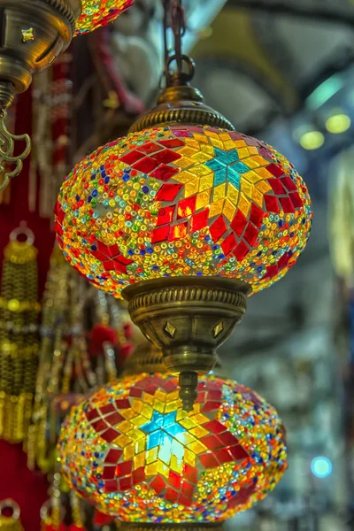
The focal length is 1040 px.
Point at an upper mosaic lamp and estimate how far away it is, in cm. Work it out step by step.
Location: (183, 209)
Endpoints: (56, 212), (309, 205)
Size in pixels = √((309 − 56)² + (212 − 205)²) = 253 px
True size ≈ 17.1 cm
Distance from the camera = focal length × true size / size in pixels = 1040 × 17.1 / 253 = 70.3 cm
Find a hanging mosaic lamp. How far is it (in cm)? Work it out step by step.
Location: (172, 451)
Endpoints: (58, 451), (285, 451)
Size in pixels = 285 − 58 = 227 px
True size ≈ 17.9 cm
Distance from the camera = focal length × true size / size in pixels = 1040 × 17.9 / 227 = 82.0 cm
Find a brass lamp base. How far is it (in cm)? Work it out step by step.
Location: (188, 322)
Endpoints: (182, 276), (191, 409)
Size in pixels = √((191 − 182)² + (409 − 276)²) = 133 px
True size ≈ 9.2 cm
Distance from the camera = focal length × true size / size in pixels = 1040 × 9.2 / 133 = 71.9 cm
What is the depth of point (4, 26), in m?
0.65
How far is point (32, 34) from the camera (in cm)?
66.1
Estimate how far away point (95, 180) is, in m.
0.71
